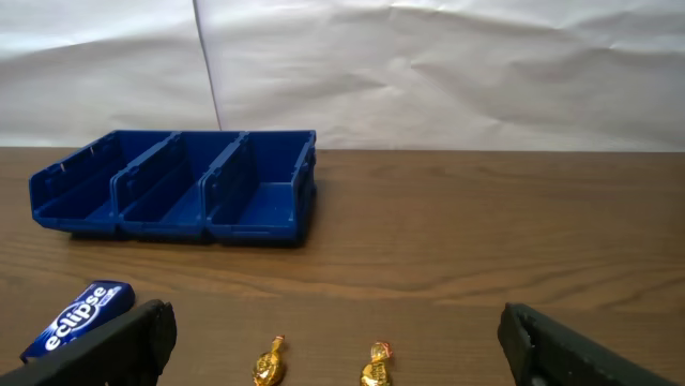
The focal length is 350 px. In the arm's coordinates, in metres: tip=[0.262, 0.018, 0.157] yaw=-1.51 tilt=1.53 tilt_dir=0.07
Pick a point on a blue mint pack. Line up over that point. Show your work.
Blue mint pack: pixel (105, 300)
Where the gripper would land: below the picture
Error right in the picture ≈ -0.208 m
Error up in the picture ≈ 0.134 m
Picture right, in the arm's axes = (cos(yaw), sin(yaw)) = (cos(-1.51), sin(-1.51)) = (0.061, -0.998)
Picture up, in the arm's axes = (-sin(yaw), cos(yaw)) = (0.998, 0.061)
Move = error right · picture right + error up · picture up = -0.208 · (0.061, -0.998) + 0.134 · (0.998, 0.061) = (0.121, 0.216) m
New position = tip + move = (0.262, 0.018) + (0.121, 0.216) = (0.383, 0.234) m
Length of the move = √(0.121² + 0.216²) = 0.248 m
Lined up to begin with (within 0.02 m)? 0.248 ≥ 0.02, so no
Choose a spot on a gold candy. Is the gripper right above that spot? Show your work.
Gold candy: pixel (270, 368)
Where the gripper would land: below the picture
Error right in the picture ≈ -0.059 m
Error up in the picture ≈ 0.084 m
Picture right, in the arm's axes = (cos(yaw), sin(yaw)) = (cos(-1.51), sin(-1.51)) = (0.061, -0.998)
Picture up, in the arm's axes = (-sin(yaw), cos(yaw)) = (0.998, 0.061)
Move = error right · picture right + error up · picture up = -0.059 · (0.061, -0.998) + 0.084 · (0.998, 0.061) = (0.080, 0.064) m
New position = tip + move = (0.262, 0.018) + (0.080, 0.064) = (0.342, 0.082) m
Length of the move = √(0.080² + 0.064²) = 0.102 m
Lined up (within 0.02 m)? 0.102 ≥ 0.02, so no
